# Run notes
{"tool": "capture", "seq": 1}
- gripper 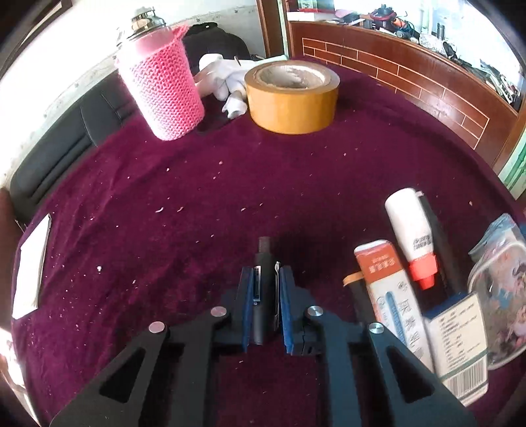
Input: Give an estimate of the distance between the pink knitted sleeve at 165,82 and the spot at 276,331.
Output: 248mm
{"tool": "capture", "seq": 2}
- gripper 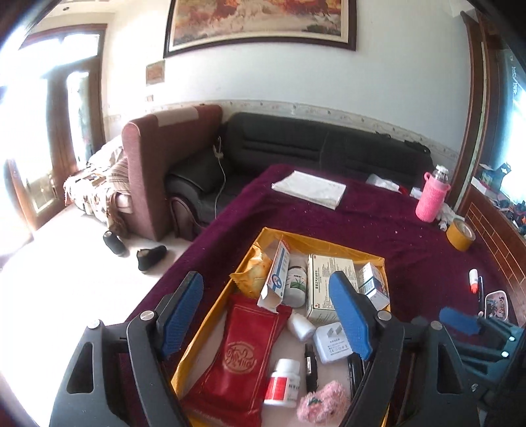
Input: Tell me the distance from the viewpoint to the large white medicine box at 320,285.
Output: 253mm
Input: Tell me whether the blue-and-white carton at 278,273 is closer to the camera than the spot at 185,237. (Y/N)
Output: Y
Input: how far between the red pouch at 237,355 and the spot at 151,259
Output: 1228mm
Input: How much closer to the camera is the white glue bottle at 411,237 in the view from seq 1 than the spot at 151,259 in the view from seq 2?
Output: 1066mm
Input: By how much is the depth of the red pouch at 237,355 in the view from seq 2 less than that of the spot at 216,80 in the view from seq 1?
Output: 48mm
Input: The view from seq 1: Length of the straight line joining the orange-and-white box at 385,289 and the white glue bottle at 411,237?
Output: 41mm
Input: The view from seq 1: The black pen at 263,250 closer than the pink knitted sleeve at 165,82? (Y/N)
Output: Y
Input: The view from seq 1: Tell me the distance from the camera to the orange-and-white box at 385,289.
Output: 95mm
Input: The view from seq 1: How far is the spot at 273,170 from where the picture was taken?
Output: 172mm
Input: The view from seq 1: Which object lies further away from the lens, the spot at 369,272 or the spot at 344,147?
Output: the spot at 344,147
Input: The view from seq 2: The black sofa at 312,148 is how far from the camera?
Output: 1394mm
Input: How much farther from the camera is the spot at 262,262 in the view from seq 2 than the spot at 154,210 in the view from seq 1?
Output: 107mm
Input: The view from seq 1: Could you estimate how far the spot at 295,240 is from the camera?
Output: 137mm
